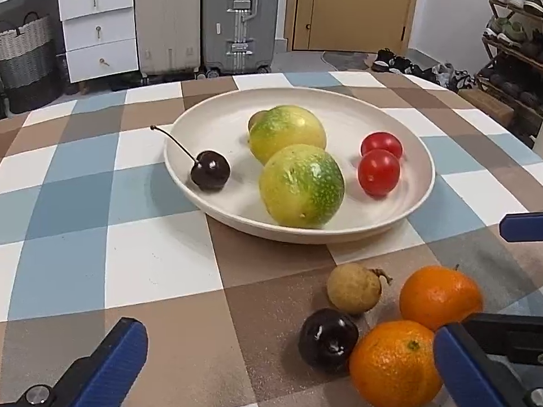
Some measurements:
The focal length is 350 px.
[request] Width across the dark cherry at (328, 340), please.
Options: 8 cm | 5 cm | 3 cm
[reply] 3 cm
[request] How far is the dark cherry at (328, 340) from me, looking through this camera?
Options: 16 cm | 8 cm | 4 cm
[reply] 16 cm
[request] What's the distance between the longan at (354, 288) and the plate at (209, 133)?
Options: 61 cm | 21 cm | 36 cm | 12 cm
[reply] 21 cm
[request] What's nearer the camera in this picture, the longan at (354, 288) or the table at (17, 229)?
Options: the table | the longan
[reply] the longan
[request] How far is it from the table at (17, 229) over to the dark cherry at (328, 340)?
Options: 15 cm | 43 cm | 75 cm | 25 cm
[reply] 25 cm
